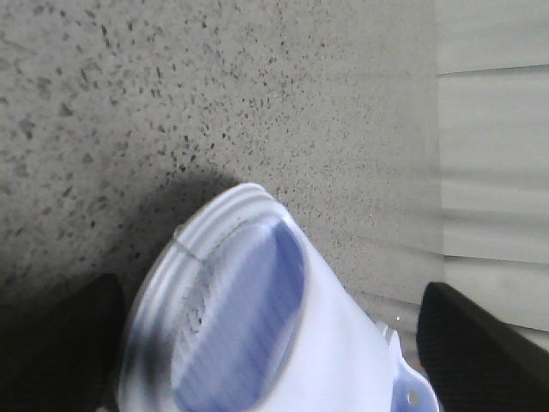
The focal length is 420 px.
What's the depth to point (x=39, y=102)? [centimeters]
From the viewpoint of this photo, point (x=39, y=102) is 10.3 cm away.
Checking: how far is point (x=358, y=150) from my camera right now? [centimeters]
In camera coordinates, point (x=358, y=150) has a depth of 31.4 cm.
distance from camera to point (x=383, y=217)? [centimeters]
Relative to the camera, point (x=383, y=217) sits at a depth of 39.8 cm.
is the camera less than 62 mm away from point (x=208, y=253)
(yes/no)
No
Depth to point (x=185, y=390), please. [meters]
Measured from the camera, point (x=185, y=390) is 0.131 m away.
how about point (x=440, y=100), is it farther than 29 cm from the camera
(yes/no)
Yes
